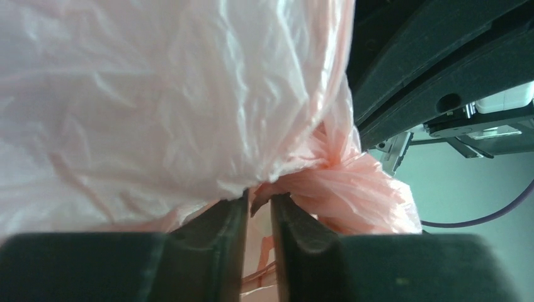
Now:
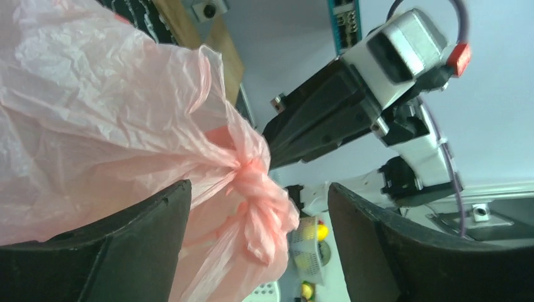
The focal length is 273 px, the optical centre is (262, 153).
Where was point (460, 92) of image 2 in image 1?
out of view
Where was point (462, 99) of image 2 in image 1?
out of view
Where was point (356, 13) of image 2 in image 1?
out of view
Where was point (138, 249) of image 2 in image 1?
on the gripper
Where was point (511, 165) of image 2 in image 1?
out of view
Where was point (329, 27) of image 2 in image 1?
out of view
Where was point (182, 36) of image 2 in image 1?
out of view
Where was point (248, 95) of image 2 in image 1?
out of view
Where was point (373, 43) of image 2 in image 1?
moved
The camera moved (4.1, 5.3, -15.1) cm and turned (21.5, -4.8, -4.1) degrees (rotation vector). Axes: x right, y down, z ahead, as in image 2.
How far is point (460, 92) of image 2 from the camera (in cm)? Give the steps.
Match in image 1: out of view, so can't triangulate
Depth by eye ≈ 71.9 cm
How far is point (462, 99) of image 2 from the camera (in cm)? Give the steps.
Match in image 1: out of view, so can't triangulate
Depth by eye ≈ 72.9 cm
